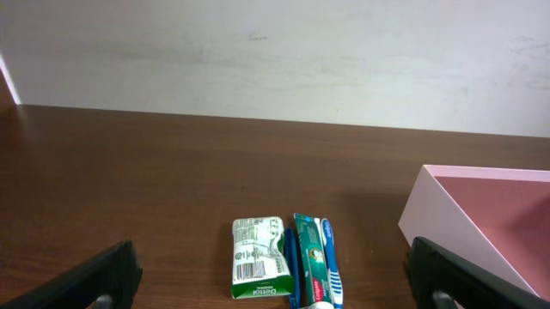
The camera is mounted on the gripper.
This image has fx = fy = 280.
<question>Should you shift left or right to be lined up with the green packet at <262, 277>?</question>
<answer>left</answer>
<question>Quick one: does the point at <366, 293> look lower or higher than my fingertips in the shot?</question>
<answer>lower</answer>
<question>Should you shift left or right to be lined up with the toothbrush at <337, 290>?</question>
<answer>right</answer>
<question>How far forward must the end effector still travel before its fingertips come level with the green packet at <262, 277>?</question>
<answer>9.9 cm</answer>
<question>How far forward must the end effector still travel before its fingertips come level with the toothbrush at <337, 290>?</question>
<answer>10.4 cm</answer>
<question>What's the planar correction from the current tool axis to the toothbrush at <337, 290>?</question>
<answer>right: 5.7 cm, down: 15.3 cm</answer>
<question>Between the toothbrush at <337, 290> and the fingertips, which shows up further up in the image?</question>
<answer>the fingertips</answer>
